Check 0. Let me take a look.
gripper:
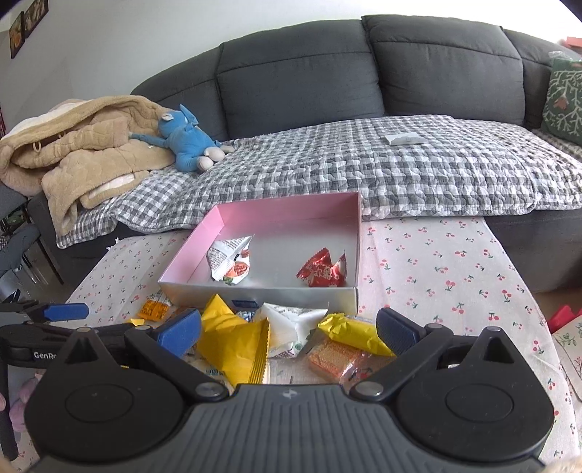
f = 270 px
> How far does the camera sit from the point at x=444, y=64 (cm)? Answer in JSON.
{"estimate_cm": 62.6}
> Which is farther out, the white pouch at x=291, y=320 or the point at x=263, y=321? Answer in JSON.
{"estimate": "white pouch at x=291, y=320"}
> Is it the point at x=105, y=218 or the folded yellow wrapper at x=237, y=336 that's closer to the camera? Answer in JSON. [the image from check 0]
{"estimate": "folded yellow wrapper at x=237, y=336"}
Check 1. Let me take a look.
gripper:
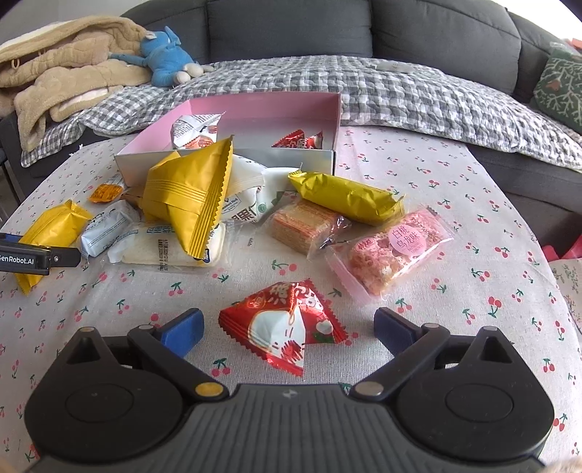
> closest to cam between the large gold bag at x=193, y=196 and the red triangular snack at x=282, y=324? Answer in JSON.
{"estimate": "red triangular snack"}
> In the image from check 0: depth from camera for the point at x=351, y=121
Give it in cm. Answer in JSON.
{"estimate_cm": 75.2}
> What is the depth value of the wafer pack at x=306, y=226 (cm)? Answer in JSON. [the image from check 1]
{"estimate_cm": 18.7}
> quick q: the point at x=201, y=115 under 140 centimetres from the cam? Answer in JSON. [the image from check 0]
{"estimate": true}
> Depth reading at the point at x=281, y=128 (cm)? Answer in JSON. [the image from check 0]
{"estimate_cm": 85.5}
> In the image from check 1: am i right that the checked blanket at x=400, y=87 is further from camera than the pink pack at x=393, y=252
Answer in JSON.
{"estimate": true}
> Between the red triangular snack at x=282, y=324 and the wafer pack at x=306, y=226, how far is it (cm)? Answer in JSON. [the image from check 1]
{"estimate_cm": 8.7}
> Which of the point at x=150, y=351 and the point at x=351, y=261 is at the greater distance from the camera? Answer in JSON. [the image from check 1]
{"estimate": "point at x=351, y=261"}
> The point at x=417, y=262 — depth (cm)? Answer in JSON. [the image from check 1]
{"estimate_cm": 16.1}
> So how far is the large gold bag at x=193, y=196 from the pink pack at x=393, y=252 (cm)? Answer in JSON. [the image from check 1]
{"estimate_cm": 12.7}
